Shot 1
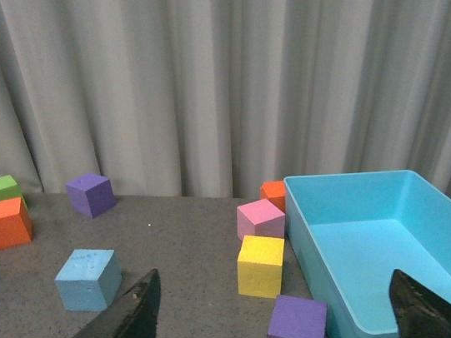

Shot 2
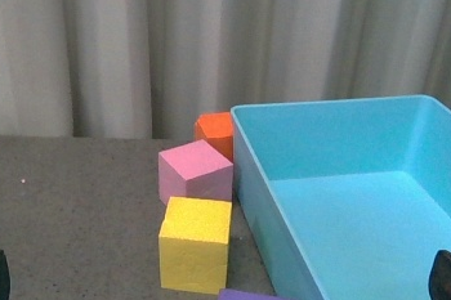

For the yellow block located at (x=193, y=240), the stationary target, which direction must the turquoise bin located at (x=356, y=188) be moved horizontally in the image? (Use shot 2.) Left.
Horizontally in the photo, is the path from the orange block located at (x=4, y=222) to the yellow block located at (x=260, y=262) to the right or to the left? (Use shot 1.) Right.
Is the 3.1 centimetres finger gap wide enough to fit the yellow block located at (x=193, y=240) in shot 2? Nope.
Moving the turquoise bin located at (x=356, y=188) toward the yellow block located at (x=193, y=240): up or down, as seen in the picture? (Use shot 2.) Down.
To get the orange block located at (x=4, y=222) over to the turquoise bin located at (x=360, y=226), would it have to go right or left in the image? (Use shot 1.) Right.
